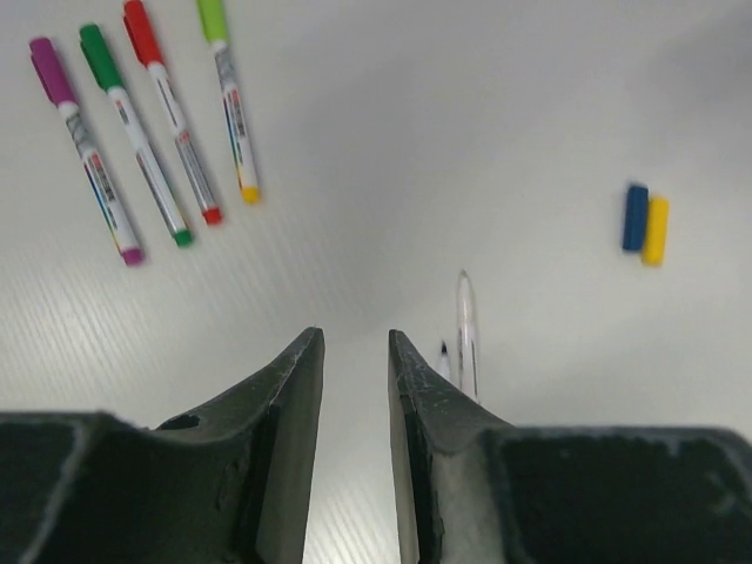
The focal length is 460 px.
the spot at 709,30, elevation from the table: 0 millimetres
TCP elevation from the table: 114 millimetres
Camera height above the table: 264 millimetres
